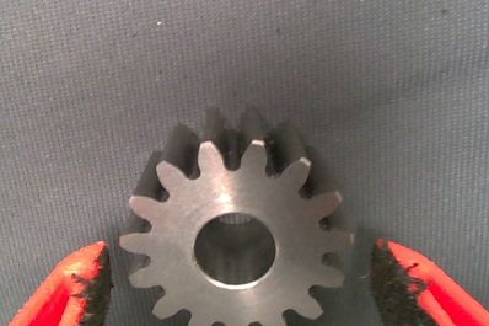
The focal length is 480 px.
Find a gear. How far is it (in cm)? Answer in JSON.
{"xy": [236, 242], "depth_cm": 10.1}
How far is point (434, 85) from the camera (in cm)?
10.0
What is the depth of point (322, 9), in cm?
9.6
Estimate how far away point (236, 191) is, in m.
0.086
